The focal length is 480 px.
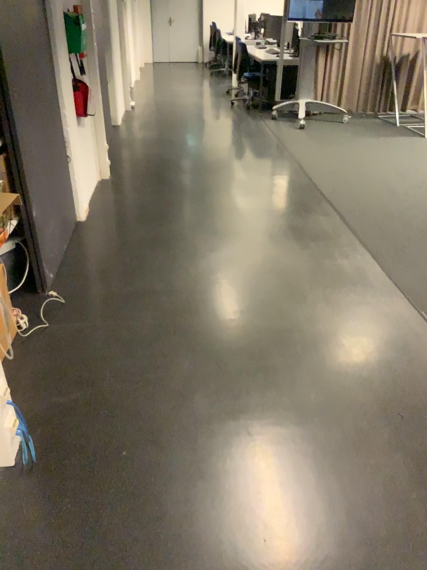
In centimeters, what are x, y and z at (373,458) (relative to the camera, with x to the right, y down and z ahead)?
(59, 66, 173)

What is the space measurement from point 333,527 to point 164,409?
2.52 feet

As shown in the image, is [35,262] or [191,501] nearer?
[191,501]

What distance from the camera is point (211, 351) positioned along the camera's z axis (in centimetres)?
227

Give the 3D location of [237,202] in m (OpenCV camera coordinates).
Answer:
(0.21, -0.64, 3.98)

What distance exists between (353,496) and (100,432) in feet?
3.11

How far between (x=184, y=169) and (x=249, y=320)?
106 inches

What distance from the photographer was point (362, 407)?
1.95m

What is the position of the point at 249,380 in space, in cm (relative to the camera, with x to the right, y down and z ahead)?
(16, 45, 210)

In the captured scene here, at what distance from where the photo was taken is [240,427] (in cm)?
186

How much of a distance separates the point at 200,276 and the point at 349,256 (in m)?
1.02

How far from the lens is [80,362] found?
2.18 meters

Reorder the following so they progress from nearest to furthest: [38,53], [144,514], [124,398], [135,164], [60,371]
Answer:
[144,514], [124,398], [60,371], [38,53], [135,164]

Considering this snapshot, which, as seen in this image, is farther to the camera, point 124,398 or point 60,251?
point 60,251

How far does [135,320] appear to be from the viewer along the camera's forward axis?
2.49 meters

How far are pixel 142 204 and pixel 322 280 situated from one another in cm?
175

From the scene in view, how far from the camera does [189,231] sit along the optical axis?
3465mm

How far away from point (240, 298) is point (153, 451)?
3.71ft

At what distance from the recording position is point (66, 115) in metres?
3.26

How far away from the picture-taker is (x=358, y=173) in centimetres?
469

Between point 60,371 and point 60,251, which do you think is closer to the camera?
point 60,371

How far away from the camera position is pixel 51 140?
112 inches

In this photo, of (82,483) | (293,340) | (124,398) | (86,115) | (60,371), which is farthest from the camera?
(86,115)
